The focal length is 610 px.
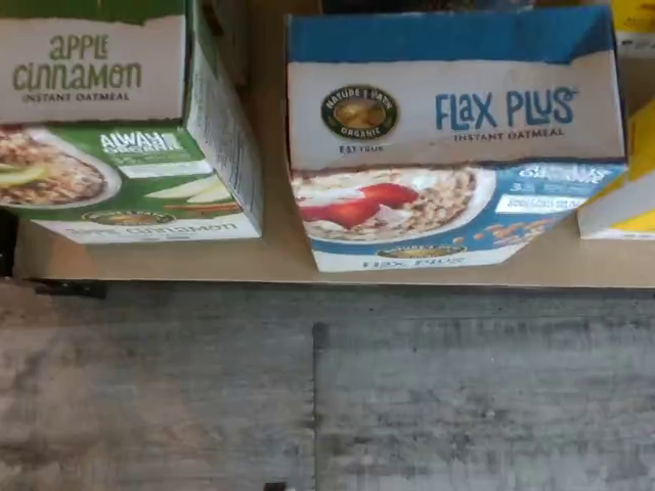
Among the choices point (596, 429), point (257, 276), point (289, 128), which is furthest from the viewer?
point (596, 429)

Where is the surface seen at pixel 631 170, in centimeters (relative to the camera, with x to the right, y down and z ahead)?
(16.2, -4.7, 34.1)

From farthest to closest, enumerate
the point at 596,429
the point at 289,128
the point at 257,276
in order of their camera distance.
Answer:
1. the point at 596,429
2. the point at 257,276
3. the point at 289,128

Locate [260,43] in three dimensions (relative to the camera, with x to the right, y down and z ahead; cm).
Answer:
(-5.4, -15.3, 44.4)

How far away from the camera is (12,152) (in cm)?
24.4

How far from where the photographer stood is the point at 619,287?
423 mm

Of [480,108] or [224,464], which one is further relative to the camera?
[224,464]

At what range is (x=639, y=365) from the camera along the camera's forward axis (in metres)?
0.483

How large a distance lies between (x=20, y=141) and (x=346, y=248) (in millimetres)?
160

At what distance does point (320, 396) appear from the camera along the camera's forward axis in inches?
19.20

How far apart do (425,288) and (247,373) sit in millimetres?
158

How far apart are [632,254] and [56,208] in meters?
0.360

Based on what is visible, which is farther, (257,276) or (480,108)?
(257,276)

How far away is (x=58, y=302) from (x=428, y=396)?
0.308 meters

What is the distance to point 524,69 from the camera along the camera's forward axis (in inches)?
9.21

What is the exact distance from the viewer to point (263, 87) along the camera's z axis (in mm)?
438

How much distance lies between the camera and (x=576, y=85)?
231 mm

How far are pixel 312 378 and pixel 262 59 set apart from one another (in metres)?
0.245

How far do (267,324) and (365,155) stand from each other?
292 millimetres

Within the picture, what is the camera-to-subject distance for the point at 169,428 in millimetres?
490

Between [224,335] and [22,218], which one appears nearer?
[22,218]

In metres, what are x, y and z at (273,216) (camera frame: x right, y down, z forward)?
(-0.043, -0.028, 0.427)

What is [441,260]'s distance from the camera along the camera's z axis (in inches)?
14.71
